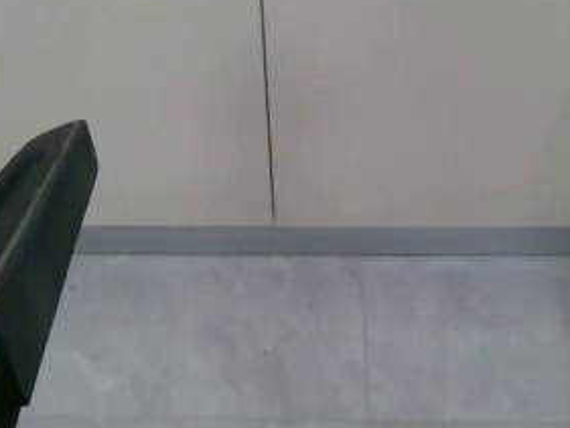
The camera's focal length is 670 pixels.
the point at (155,134) vs the point at (544,228) nearer: the point at (155,134)
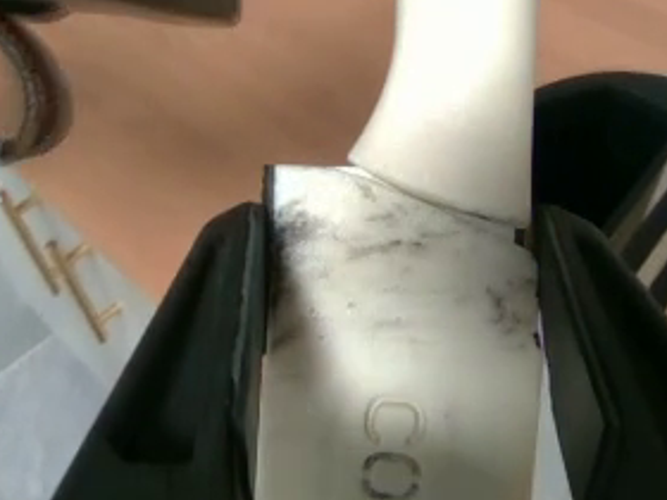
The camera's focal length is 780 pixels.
the point at (360,25) vs the point at (156,496) nearer: the point at (156,496)
